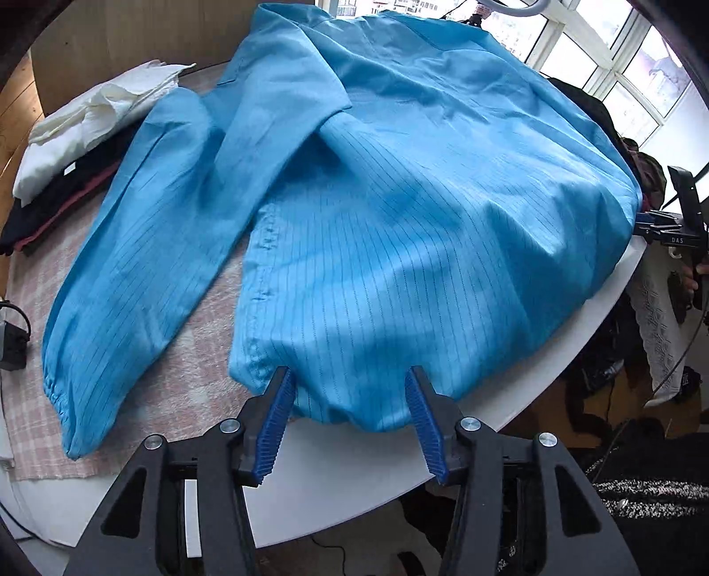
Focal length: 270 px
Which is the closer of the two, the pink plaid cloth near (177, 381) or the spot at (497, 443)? The spot at (497, 443)
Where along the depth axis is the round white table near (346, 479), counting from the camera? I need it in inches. Around 5.6in
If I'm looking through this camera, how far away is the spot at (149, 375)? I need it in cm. Around 14.6cm
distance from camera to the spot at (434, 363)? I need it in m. Around 0.119m
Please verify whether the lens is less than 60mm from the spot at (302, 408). No
